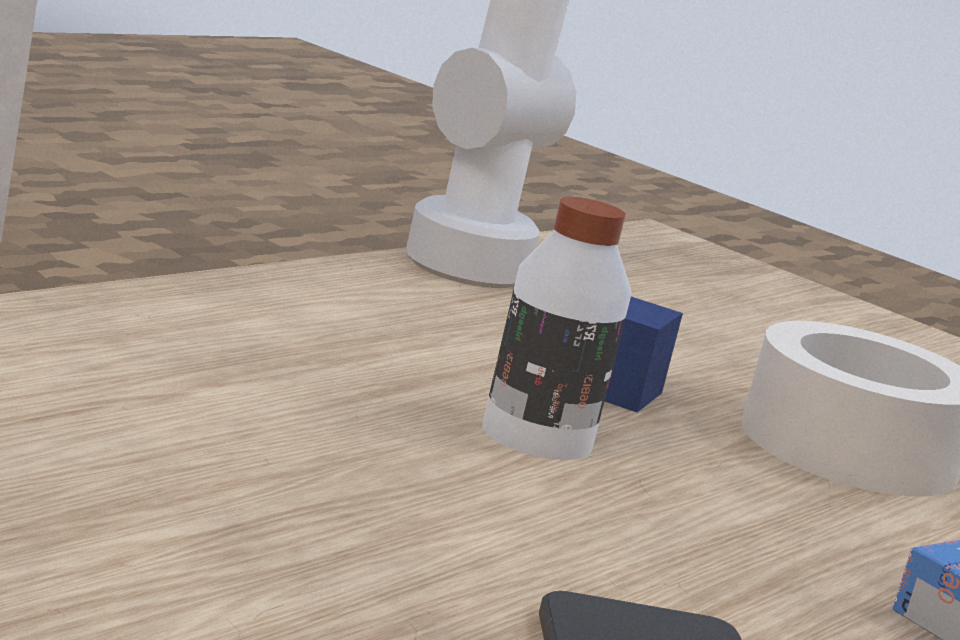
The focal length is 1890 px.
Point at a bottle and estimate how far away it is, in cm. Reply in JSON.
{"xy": [561, 336], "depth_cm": 83.0}
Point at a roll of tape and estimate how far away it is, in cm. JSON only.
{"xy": [855, 411], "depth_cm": 89.2}
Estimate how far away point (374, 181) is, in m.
5.163
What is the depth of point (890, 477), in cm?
89.9
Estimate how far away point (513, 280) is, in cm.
109.5
